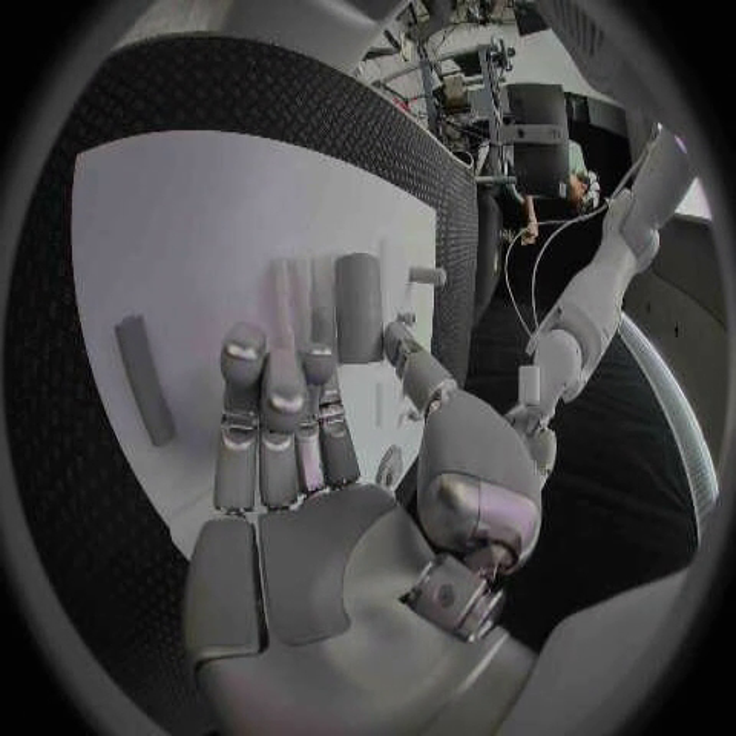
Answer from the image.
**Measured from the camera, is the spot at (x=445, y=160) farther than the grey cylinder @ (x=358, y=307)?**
Yep

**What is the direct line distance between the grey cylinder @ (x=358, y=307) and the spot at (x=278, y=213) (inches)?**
Around 2.8 in, point to point.

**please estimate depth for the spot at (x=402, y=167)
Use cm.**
The spot at (x=402, y=167) sits about 19.7 cm away.

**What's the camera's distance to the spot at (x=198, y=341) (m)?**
The spot at (x=198, y=341) sits about 0.089 m away.

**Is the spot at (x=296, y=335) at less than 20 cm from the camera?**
Yep

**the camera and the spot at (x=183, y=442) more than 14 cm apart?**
Nope

